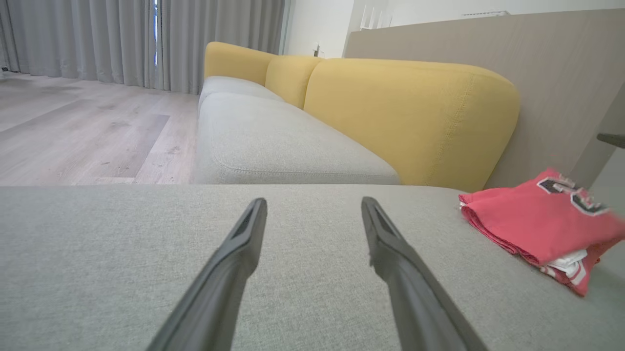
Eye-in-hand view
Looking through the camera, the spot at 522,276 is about 27.4 cm away.
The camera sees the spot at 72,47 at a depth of 248.2 cm.
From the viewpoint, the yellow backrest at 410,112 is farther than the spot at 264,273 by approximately 55.3 cm.
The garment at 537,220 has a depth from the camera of 34.1 cm.
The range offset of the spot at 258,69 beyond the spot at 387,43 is 112.7 cm.
